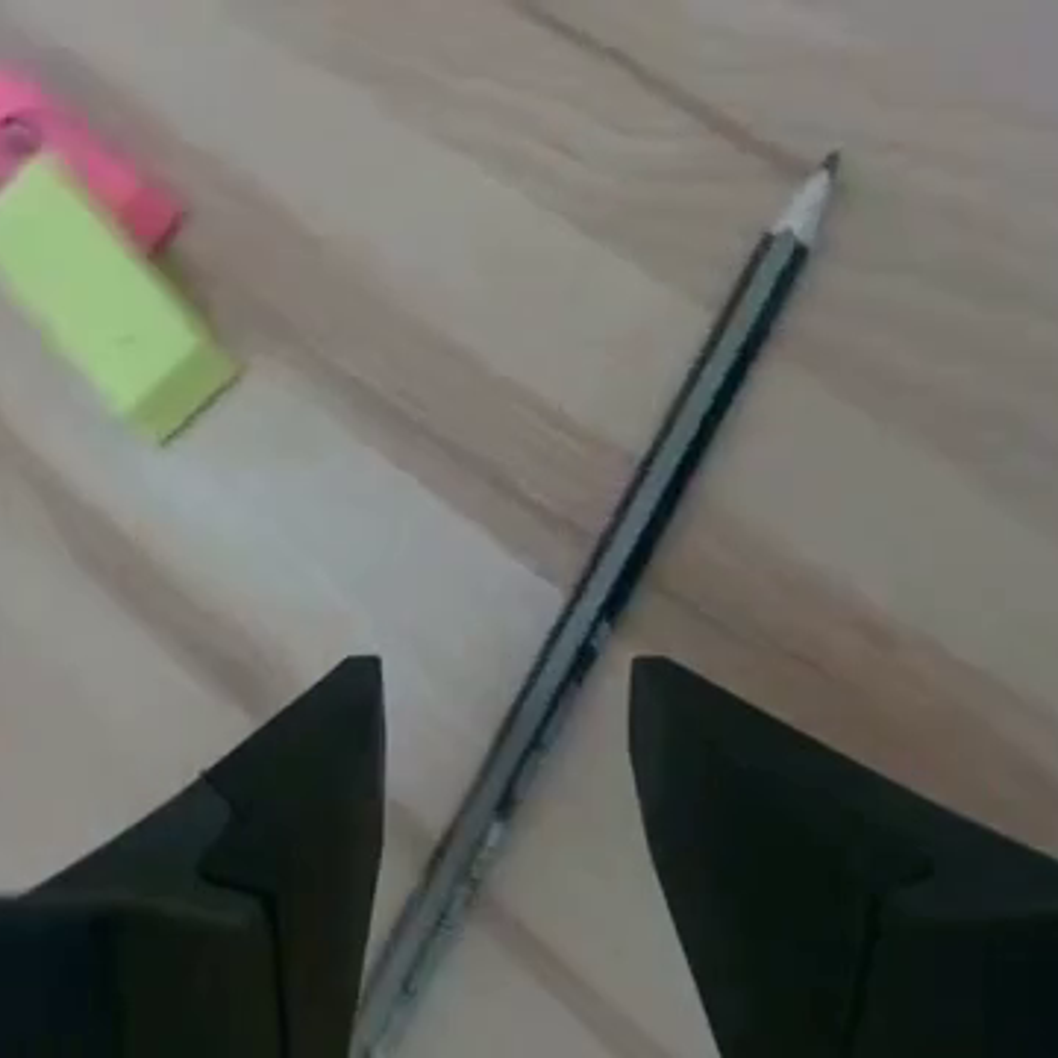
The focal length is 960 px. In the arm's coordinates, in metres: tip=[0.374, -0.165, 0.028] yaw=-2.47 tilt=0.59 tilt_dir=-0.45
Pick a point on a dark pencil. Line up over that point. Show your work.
Dark pencil: pixel (653, 512)
Spot straight below the gripper: (552, 704)
Gap right in the picture ≈ 0.015 m
Gap up in the picture ≈ 0.027 m
Picture right, in the arm's axes = (cos(yaw), sin(yaw)) = (cos(-2.47), sin(-2.47)) = (-0.783, -0.622)
Picture up, in the arm's axes = (-sin(yaw), cos(yaw)) = (0.622, -0.783)
Move = gap right · picture right + gap up · picture up = 0.015 · (-0.783, -0.622) + 0.027 · (0.622, -0.783) = (0.005, -0.030) m
New position = tip + move = (0.374, -0.165) + (0.005, -0.030) = (0.379, -0.195) m
Length of the move = √(0.005² + (-0.030)²) = 0.030 m
Lined up before moving (within 0.02 m)? 0.030 ≥ 0.02, so no
